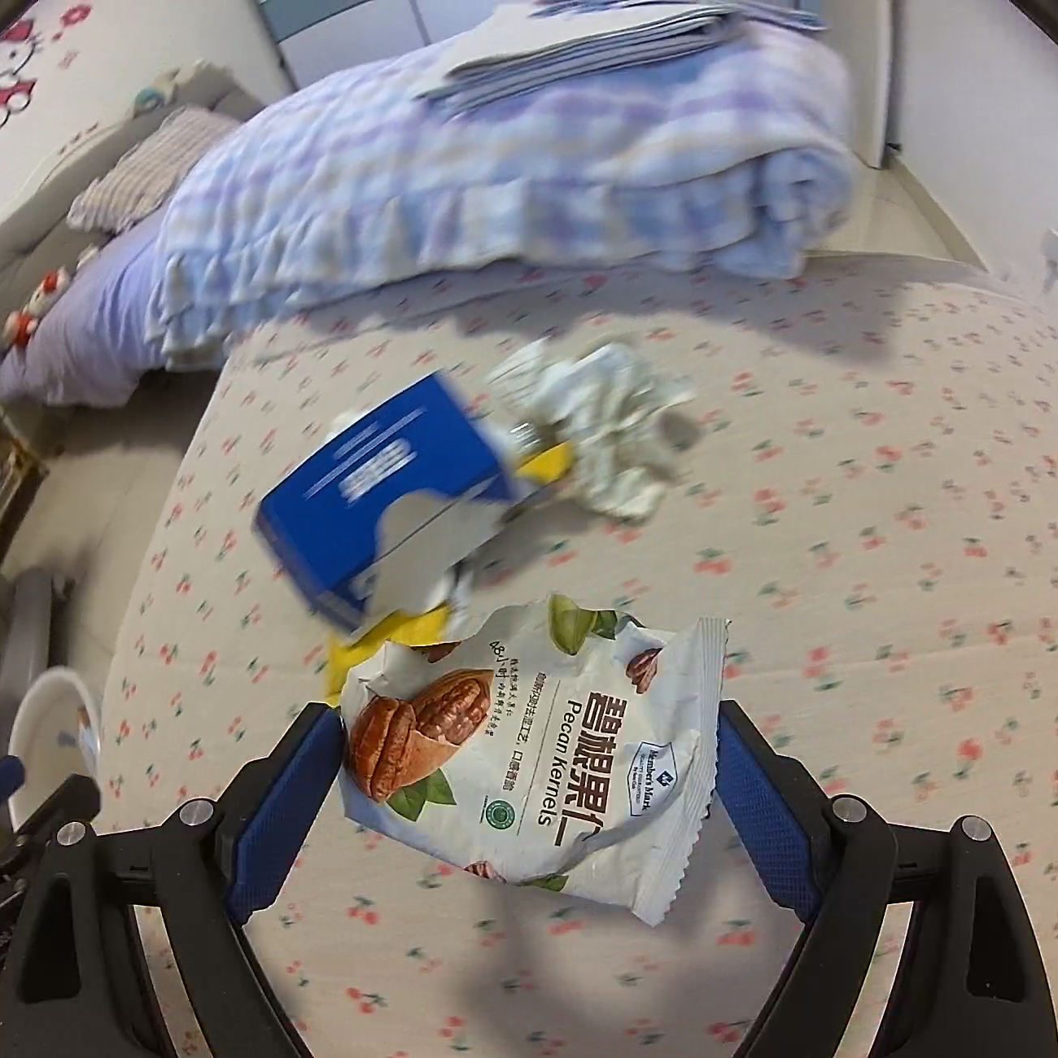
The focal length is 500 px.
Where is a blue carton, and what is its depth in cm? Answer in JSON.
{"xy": [368, 523], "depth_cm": 18.5}
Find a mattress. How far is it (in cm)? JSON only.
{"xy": [911, 509], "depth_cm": 19.6}
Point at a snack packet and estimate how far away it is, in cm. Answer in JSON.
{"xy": [544, 751], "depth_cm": 10.2}
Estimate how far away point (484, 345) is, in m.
0.298
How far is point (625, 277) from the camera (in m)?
0.298
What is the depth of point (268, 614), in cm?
24.3
